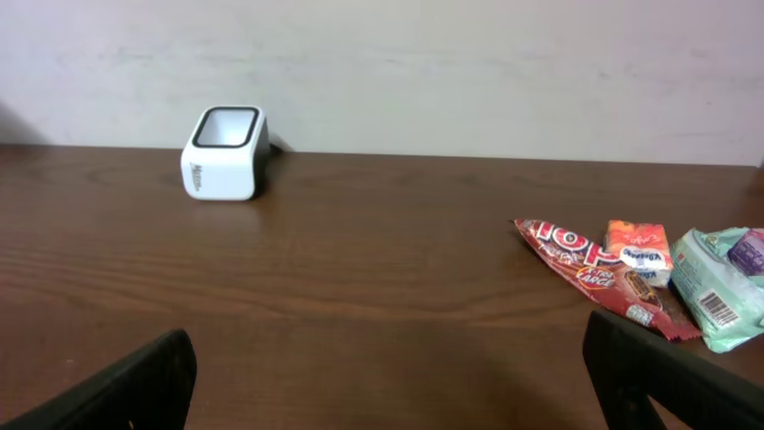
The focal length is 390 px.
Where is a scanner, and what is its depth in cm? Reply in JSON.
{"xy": [223, 152], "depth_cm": 46.3}
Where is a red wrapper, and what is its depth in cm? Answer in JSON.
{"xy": [592, 274], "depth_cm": 34.5}
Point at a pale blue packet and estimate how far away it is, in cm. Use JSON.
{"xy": [720, 293], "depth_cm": 29.9}
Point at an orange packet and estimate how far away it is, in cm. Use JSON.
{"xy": [636, 250], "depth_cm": 35.5}
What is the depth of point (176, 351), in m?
0.088
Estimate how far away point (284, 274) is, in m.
0.370
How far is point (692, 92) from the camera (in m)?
0.540
